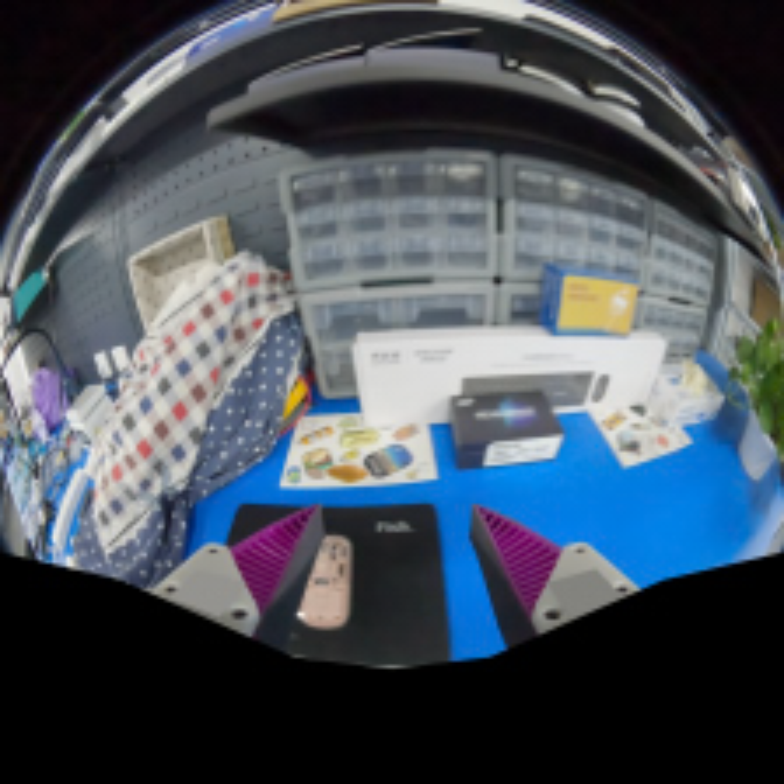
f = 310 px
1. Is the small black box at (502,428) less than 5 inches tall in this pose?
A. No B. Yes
B
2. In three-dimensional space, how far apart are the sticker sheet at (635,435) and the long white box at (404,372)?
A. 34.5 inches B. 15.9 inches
B
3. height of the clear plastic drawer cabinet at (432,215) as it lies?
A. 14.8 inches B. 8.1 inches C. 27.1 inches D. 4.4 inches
A
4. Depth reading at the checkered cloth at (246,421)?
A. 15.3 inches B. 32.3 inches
A
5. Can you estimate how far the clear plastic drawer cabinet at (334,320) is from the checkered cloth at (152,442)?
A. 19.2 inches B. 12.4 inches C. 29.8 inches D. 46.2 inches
B
